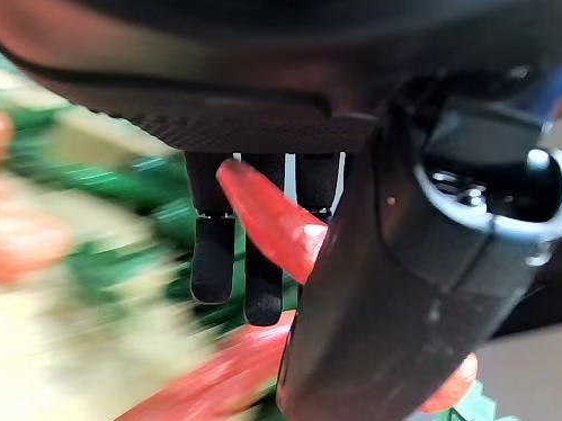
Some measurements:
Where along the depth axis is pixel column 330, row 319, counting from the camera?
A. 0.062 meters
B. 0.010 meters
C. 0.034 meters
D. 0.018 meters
A
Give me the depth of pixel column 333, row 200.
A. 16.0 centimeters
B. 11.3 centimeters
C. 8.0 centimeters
A
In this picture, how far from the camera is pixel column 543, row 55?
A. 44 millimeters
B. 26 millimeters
A
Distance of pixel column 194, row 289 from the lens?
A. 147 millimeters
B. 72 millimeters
A
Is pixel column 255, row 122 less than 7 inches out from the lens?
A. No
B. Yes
B
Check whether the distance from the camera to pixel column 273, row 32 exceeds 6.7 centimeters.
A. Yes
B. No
B
